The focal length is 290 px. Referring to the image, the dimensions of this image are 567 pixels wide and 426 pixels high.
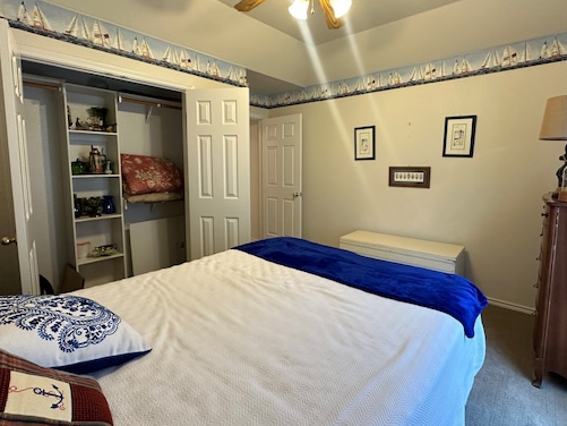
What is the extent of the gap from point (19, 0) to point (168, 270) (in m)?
2.10

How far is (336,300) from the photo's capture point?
4.96 feet

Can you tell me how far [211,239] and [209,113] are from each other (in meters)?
1.33

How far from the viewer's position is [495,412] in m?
1.63

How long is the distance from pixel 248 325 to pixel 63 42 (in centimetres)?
250

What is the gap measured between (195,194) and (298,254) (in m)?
1.54

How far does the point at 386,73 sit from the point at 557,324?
286cm

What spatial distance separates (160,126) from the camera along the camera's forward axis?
3603mm

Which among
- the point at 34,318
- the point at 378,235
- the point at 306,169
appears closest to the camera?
the point at 34,318

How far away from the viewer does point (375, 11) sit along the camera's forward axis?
246cm

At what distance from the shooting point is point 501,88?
2.58m

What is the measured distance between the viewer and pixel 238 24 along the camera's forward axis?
8.88ft

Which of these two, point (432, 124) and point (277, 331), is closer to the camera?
point (277, 331)

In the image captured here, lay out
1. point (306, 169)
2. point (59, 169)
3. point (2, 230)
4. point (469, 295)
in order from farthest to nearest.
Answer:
1. point (306, 169)
2. point (59, 169)
3. point (2, 230)
4. point (469, 295)

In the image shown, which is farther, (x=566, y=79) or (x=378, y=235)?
(x=378, y=235)

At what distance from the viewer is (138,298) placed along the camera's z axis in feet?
5.17

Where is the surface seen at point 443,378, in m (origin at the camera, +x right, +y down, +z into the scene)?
(0.57, 0.58, 1.04)

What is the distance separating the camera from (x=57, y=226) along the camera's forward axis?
9.95 feet

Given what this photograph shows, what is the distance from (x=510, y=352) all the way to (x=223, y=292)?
2156mm

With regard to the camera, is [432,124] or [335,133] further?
[335,133]

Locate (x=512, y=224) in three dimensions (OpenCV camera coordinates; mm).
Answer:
(2200, 109, 2677)

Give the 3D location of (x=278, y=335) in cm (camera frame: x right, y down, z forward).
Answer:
(-1, 49, 123)

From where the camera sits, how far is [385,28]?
8.89ft
